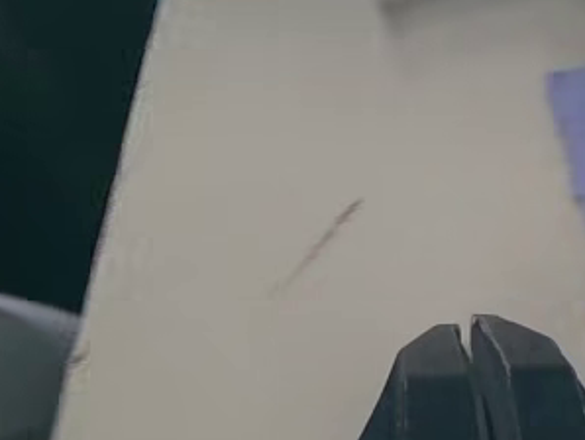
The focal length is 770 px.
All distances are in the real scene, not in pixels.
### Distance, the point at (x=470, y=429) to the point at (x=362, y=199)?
approx. 86 mm

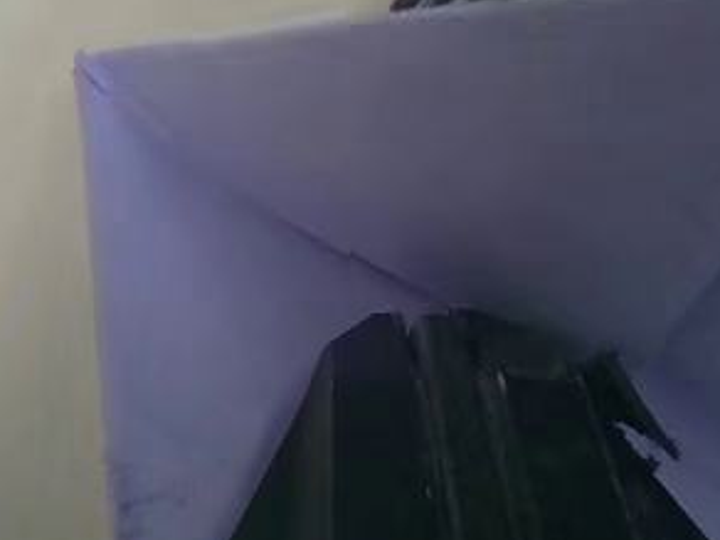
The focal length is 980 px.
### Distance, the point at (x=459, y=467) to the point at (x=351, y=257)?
approx. 34 mm

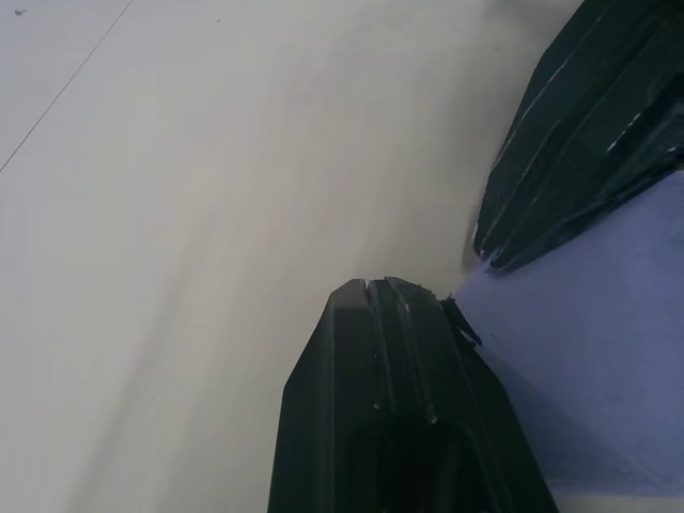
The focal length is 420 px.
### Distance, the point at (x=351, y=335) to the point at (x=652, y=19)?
approx. 73 mm

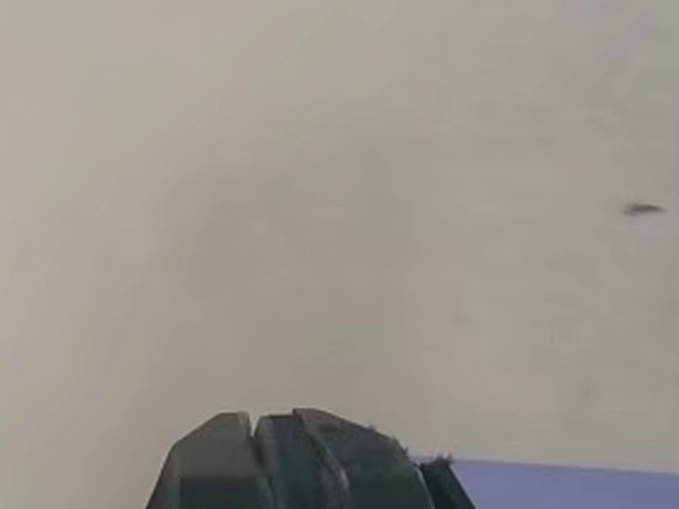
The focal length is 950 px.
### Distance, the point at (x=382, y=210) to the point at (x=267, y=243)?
approx. 21 mm

